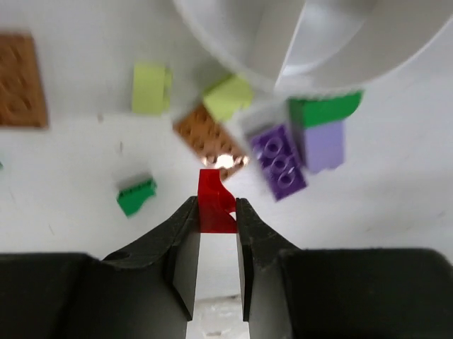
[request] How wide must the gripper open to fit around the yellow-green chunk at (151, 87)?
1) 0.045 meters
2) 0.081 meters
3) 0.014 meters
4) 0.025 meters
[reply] 4
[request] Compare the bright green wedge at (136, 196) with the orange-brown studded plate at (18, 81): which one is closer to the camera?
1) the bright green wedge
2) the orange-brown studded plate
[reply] 2
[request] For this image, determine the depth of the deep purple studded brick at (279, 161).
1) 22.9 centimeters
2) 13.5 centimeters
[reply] 1
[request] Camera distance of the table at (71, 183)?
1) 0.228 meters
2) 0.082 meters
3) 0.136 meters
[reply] 1
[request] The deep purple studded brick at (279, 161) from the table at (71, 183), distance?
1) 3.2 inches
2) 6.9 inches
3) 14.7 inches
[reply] 2
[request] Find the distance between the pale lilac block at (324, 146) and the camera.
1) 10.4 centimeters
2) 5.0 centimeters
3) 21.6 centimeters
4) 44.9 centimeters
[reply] 3
